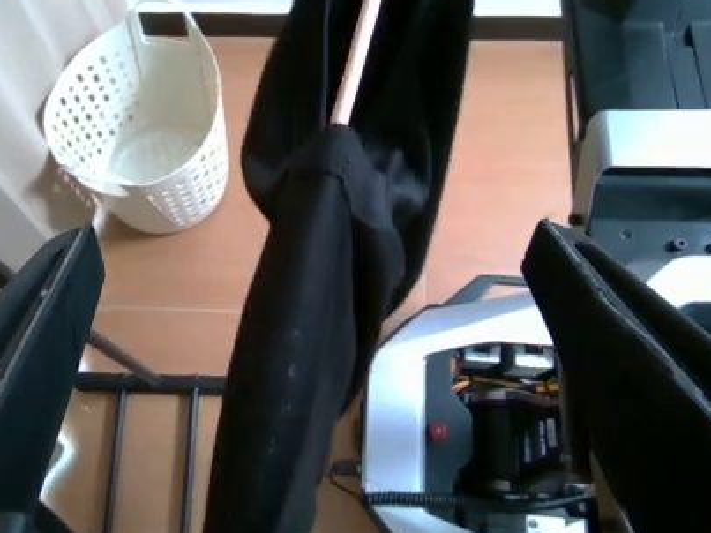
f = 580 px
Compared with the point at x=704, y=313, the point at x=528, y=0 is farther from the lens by one hundred ten centimetres.
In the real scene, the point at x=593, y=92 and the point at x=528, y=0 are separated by one hundred twenty centimetres, point to point.
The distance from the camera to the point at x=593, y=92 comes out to forty-eight centimetres.
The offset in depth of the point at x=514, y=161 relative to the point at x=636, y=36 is one hundred two centimetres.
